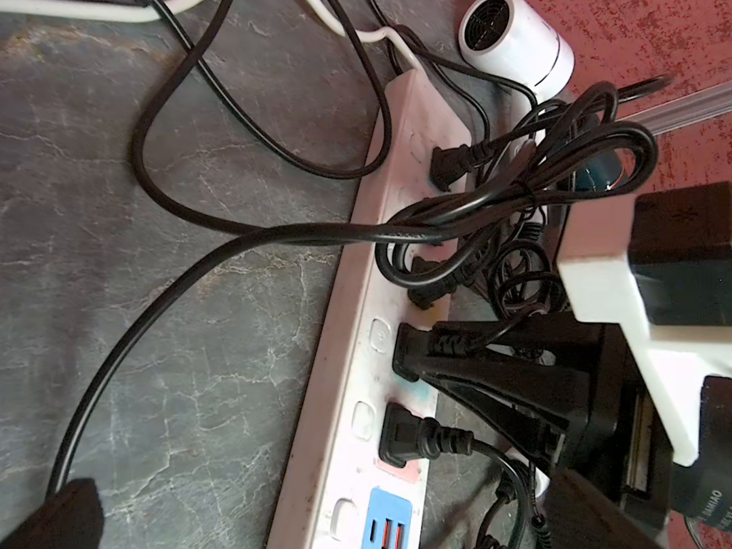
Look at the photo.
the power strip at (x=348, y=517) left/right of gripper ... right
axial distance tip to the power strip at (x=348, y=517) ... 0.07 m
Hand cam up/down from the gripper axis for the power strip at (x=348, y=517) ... down
